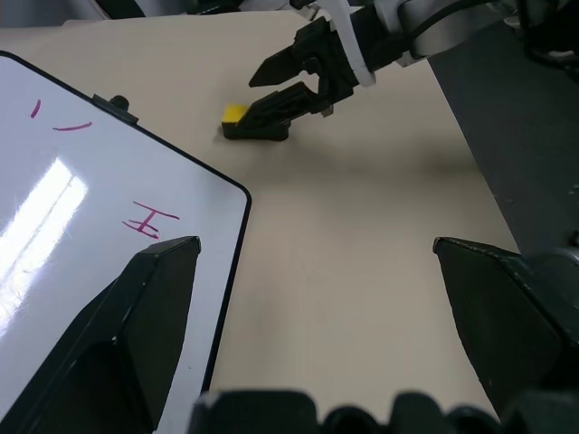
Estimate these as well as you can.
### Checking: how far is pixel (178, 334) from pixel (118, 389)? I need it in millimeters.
Around 22 mm.

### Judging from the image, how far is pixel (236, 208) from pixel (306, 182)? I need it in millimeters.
About 69 mm, straight-line.

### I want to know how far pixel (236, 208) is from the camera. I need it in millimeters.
The depth is 288 mm.

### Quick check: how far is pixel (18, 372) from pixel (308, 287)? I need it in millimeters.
Just about 164 mm.

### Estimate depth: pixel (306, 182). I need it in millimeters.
317 mm from the camera.

